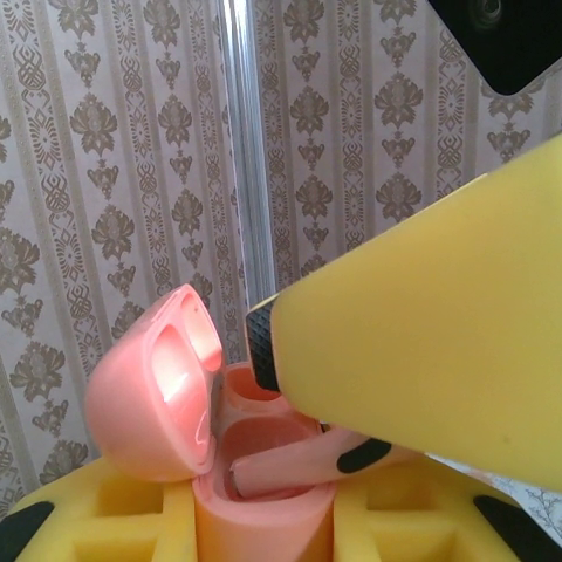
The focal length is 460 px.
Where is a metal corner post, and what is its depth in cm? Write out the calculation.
Location: (241, 152)
Opposite edges: (234, 152), (263, 149)
Size in pixels = sqrt((263 - 234)^2 + (152 - 149)^2) = 29 px
Actual size ≈ 5.0 cm
Depth = focal length * actual size / size in pixels = 460 * 5.0 / 29 = 79.3 cm
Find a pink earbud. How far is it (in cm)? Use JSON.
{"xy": [303, 466], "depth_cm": 6.3}
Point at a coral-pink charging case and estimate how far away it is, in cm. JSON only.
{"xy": [262, 521], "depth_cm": 5.6}
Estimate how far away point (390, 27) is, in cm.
61.0
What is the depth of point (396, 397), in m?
0.04
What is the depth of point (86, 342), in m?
0.58
